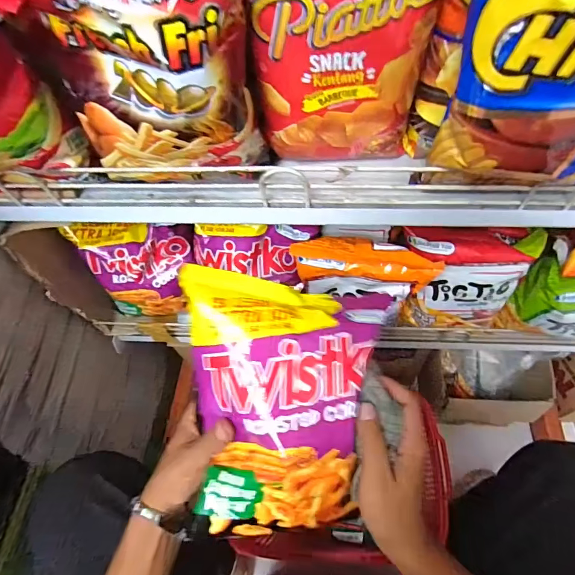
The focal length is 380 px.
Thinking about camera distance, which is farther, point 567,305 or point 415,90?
point 567,305

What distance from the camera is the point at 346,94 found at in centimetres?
30.3

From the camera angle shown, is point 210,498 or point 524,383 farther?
point 524,383

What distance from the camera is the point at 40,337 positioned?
52.2 centimetres

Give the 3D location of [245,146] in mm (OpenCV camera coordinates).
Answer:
(-34, -119, 325)

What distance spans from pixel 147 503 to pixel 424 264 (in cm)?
37.5

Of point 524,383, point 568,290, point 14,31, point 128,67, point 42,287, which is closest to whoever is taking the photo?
point 128,67

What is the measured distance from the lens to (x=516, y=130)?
0.240 m

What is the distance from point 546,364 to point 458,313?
1.329 feet

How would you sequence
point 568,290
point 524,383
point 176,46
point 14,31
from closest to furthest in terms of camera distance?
1. point 176,46
2. point 14,31
3. point 568,290
4. point 524,383

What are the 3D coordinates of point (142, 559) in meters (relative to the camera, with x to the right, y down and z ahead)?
(-0.126, 0.240, 0.346)

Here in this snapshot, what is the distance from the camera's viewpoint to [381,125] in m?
0.332

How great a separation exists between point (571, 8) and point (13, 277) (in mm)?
558

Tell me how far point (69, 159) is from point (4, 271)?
20.1 centimetres

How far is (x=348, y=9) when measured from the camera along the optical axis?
24.4cm

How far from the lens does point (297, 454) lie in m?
0.311

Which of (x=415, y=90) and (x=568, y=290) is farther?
(x=568, y=290)

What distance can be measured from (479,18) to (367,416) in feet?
0.989

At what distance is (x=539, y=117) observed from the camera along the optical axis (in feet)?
0.754

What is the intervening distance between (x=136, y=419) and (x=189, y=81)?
2.190 feet

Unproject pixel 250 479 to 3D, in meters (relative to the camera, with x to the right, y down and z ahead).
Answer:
(-0.029, 0.159, 0.316)

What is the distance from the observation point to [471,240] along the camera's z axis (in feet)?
1.453

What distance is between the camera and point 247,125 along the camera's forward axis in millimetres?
312
